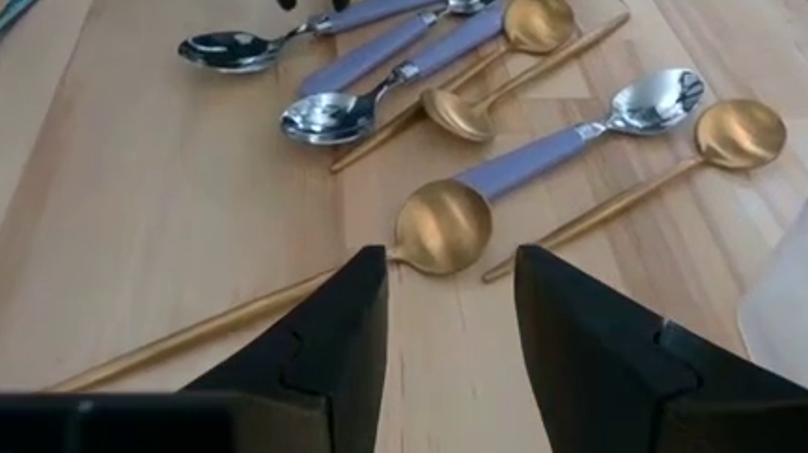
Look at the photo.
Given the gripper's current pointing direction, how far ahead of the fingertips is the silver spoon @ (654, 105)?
approximately 193 mm
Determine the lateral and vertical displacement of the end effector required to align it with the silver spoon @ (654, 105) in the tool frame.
right 113 mm, then down 22 mm
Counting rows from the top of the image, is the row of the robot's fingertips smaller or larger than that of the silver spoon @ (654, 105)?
larger
